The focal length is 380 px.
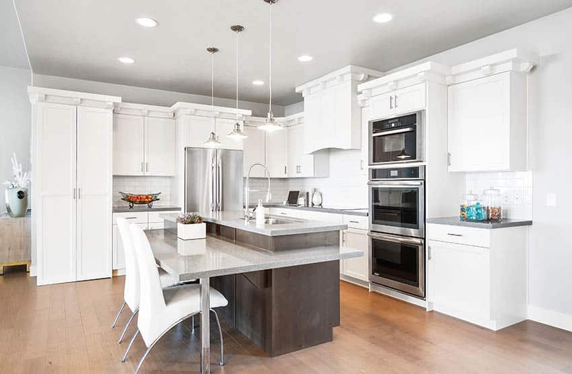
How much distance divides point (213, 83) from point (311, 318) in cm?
397

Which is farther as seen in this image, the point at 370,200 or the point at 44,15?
the point at 370,200

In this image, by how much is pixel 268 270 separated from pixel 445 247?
1857mm

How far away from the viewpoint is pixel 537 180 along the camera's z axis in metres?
3.54

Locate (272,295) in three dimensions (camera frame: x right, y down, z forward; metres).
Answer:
(-0.10, 0.79, 2.77)

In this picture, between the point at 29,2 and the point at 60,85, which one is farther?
the point at 60,85

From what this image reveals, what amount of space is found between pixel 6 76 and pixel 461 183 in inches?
260

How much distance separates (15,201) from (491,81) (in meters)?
6.26

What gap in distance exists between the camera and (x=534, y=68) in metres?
3.54

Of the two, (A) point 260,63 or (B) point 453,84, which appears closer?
(B) point 453,84

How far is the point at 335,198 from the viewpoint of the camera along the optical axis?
589 centimetres

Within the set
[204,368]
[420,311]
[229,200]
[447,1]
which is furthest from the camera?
[229,200]

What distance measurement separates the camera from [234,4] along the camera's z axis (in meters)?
3.26

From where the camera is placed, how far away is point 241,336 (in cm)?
314

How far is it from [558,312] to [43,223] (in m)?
5.68

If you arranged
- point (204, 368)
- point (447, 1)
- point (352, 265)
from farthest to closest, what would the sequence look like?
point (352, 265) > point (447, 1) > point (204, 368)

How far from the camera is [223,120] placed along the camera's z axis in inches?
237

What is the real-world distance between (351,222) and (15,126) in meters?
5.27

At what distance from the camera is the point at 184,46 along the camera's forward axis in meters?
4.21

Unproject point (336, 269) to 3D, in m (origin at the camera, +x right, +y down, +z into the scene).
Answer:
(0.41, 0.67, 3.11)

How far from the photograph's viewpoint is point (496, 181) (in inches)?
150

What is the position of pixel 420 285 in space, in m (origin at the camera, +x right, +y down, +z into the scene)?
(1.36, 1.00, 3.86)

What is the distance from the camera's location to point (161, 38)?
4000mm
